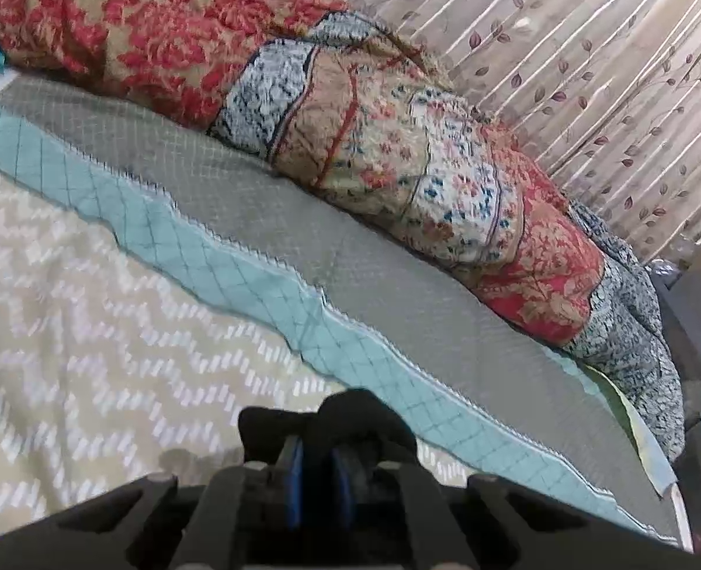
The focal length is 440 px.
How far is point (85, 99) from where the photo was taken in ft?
1.35

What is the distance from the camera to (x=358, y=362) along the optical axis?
39.9 centimetres

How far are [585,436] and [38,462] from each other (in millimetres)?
691

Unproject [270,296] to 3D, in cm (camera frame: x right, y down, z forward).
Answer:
(-7.1, 0.9, 38.2)

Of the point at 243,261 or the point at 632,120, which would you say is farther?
the point at 632,120

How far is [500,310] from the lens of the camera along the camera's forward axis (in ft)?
2.20

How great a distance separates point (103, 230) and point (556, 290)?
0.63 meters

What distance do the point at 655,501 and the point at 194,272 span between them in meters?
0.87

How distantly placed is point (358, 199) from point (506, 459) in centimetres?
36.2

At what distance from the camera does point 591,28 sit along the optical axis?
936 mm

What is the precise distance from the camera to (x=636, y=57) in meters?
0.95

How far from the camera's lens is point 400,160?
1.805 feet

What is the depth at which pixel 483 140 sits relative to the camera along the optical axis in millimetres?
759

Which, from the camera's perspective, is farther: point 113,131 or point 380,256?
point 380,256

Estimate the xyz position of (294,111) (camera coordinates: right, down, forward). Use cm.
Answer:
(-6.5, -21.4, 50.5)

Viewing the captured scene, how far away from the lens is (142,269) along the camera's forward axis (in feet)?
1.05

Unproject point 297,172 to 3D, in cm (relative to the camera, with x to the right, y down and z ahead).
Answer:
(-6.5, -14.3, 53.8)

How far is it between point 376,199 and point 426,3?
0.77m

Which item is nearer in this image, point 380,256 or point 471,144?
point 380,256

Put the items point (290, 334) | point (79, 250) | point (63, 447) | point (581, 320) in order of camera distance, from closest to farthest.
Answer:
point (63, 447), point (79, 250), point (290, 334), point (581, 320)

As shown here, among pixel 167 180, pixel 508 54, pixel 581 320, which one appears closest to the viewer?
pixel 167 180

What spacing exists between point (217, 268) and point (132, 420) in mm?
175

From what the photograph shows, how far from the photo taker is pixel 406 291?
1.767 feet
